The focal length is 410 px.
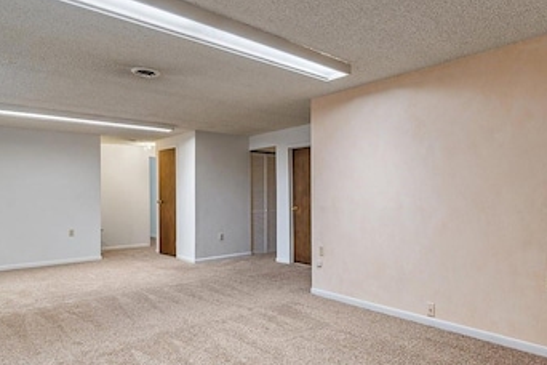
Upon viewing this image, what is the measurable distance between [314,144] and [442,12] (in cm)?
246

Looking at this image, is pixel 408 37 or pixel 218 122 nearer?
pixel 408 37

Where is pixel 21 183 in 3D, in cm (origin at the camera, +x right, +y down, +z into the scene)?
(-399, 5, 722)

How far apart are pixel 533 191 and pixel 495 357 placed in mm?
1245

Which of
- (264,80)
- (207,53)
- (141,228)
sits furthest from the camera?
(141,228)

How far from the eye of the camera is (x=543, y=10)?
2417 mm

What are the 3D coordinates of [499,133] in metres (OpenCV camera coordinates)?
(1.79, -0.38, 3.04)

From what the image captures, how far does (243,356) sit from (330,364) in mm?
640

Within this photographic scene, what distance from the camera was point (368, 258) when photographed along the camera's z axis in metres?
4.09

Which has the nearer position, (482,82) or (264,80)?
(482,82)

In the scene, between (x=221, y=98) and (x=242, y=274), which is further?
(x=242, y=274)

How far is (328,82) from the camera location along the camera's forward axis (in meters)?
4.15

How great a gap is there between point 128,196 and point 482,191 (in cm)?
807

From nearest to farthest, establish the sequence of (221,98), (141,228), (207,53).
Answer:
(207,53)
(221,98)
(141,228)

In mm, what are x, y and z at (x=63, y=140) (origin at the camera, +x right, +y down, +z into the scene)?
(-3526, -692, 7620)

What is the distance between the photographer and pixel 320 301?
441cm

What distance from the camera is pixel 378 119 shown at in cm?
405

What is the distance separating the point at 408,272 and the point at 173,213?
17.8 feet

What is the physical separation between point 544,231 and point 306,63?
2.25 metres

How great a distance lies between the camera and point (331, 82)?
13.6 feet

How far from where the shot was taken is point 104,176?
9.36 meters

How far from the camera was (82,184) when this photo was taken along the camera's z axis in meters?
7.78

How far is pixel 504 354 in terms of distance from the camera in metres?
2.75
